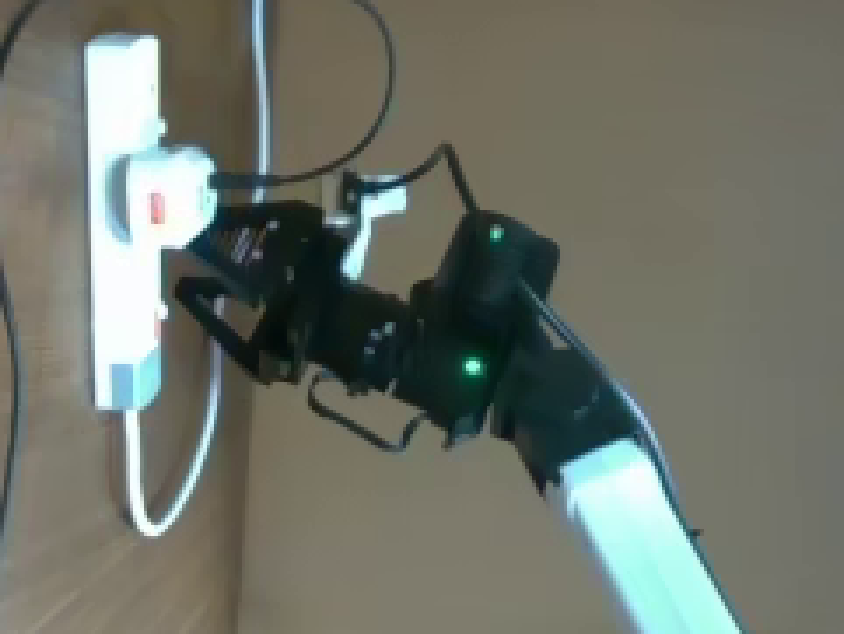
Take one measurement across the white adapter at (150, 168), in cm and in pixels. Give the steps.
Real size: about 21.1 cm
Edge pixels: (150, 36), (150, 404)
Apparent size = 404 - 36 = 368 px
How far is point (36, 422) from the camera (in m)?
0.556
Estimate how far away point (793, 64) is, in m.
0.939
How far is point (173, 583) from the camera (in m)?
0.821
